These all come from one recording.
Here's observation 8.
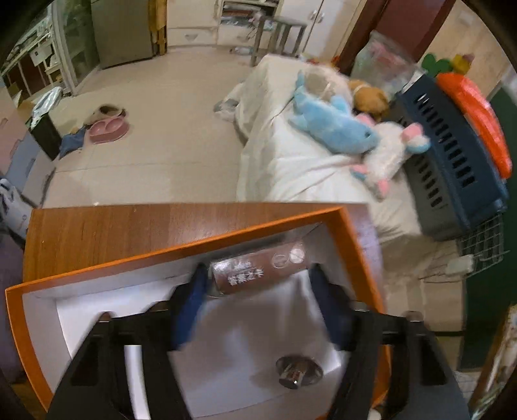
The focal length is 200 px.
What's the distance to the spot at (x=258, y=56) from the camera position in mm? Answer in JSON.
{"estimate_mm": 1172}
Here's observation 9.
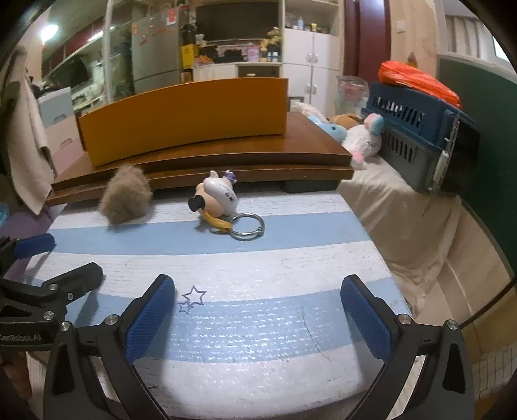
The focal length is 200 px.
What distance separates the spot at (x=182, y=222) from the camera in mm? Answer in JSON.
{"estimate_mm": 161}
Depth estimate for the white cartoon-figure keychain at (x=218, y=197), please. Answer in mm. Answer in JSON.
{"estimate_mm": 143}
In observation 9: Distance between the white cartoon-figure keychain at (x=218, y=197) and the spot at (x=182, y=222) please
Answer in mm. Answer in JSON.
{"estimate_mm": 44}
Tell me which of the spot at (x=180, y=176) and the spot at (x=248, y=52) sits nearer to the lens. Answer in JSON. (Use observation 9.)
{"estimate": "spot at (x=180, y=176)"}
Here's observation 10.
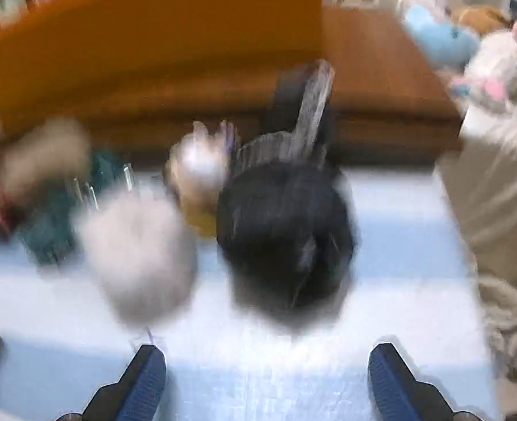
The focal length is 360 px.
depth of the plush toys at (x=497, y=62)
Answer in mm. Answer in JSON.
{"estimate_mm": 450}
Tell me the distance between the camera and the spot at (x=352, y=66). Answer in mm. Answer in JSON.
{"estimate_mm": 204}
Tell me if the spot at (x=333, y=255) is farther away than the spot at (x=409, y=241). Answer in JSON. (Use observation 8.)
{"estimate": false}
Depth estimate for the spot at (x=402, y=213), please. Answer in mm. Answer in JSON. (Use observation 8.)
{"estimate_mm": 412}
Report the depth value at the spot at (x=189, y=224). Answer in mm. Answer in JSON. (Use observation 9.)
{"estimate_mm": 159}
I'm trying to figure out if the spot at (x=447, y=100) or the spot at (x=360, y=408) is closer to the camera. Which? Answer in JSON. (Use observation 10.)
{"estimate": "spot at (x=360, y=408)"}
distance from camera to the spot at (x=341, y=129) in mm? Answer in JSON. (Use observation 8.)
{"estimate_mm": 376}
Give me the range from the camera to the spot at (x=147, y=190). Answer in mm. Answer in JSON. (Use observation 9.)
{"estimate_mm": 154}
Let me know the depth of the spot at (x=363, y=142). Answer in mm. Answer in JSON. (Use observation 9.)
{"estimate_mm": 523}
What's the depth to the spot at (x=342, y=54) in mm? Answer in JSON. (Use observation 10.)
{"estimate_mm": 217}
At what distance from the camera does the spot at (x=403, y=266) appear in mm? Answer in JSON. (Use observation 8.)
{"estimate_mm": 612}
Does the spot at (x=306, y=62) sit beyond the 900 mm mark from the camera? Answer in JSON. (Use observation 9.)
{"estimate": true}
